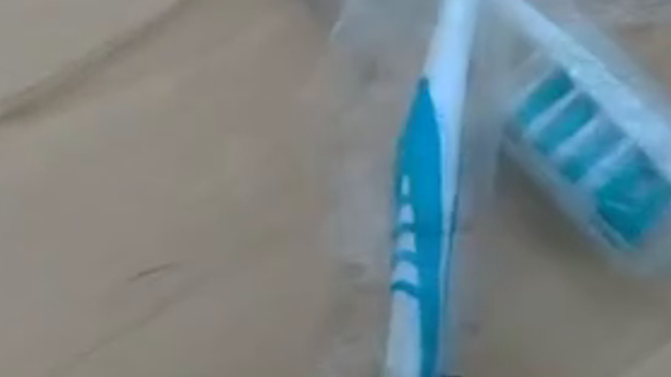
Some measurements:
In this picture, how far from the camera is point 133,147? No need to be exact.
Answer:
0.13 metres
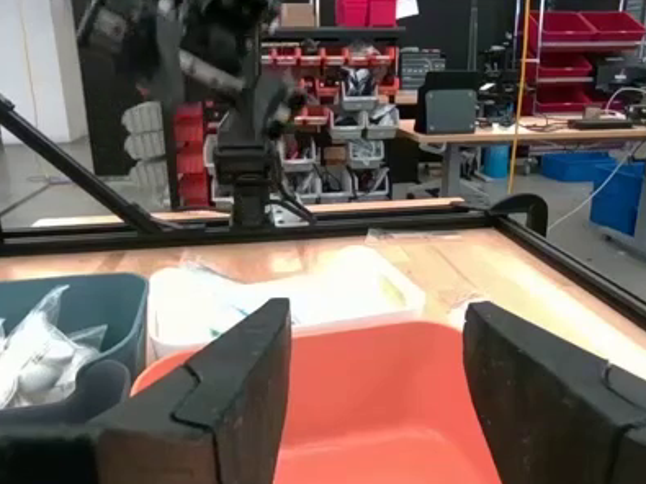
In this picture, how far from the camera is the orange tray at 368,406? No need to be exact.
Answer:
0.38 metres
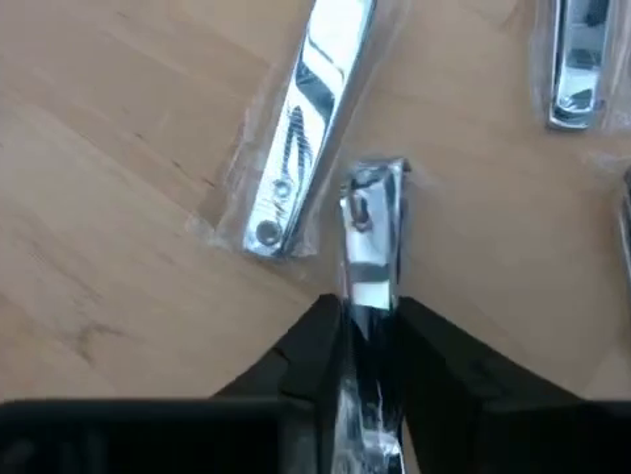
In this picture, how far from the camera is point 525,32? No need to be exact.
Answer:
0.11 metres
